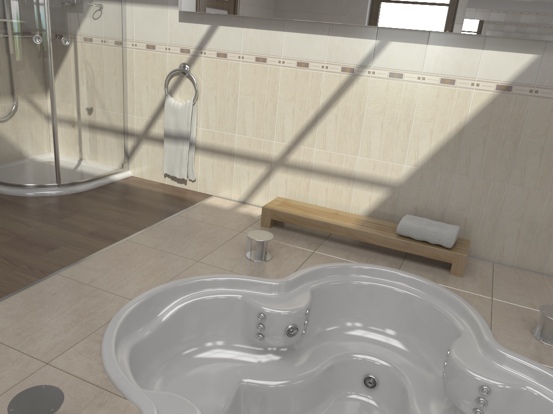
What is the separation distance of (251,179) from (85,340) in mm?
1863

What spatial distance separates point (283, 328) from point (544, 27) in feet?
6.66

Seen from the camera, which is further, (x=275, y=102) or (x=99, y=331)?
(x=275, y=102)

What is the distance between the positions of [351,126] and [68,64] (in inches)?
75.8

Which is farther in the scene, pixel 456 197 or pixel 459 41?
pixel 456 197

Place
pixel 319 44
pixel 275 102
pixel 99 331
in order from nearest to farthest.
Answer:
pixel 99 331 → pixel 319 44 → pixel 275 102

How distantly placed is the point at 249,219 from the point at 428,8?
169 cm

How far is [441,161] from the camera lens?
292cm

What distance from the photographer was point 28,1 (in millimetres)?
2958

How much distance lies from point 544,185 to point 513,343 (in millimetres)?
1050

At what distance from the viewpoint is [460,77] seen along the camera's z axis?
2755mm

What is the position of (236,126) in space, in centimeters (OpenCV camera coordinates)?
(-28, -58, 344)

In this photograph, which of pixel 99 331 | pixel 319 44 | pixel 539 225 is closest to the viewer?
pixel 99 331

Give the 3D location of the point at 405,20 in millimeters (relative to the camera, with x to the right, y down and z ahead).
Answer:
(733, -1057, 2713)

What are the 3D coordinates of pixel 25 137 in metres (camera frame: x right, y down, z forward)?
(-1.69, -0.47, 3.22)

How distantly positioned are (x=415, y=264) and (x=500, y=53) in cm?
127

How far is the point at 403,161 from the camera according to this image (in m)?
3.02

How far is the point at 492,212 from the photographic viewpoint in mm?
2886

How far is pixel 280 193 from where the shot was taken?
3.44m

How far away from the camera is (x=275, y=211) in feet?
10.2

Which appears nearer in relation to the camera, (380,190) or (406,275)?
(406,275)

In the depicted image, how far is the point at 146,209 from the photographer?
10.8ft

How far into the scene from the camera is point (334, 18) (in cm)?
287
